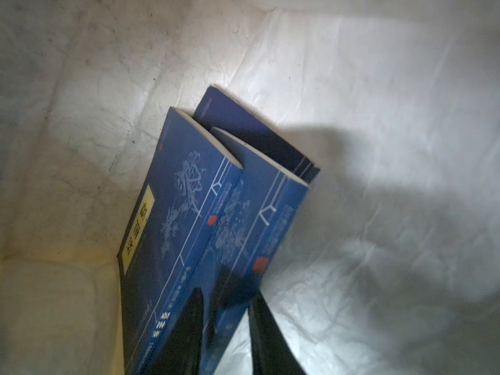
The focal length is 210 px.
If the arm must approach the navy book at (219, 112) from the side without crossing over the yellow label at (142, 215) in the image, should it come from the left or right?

right

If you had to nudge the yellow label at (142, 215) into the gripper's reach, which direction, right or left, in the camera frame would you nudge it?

right

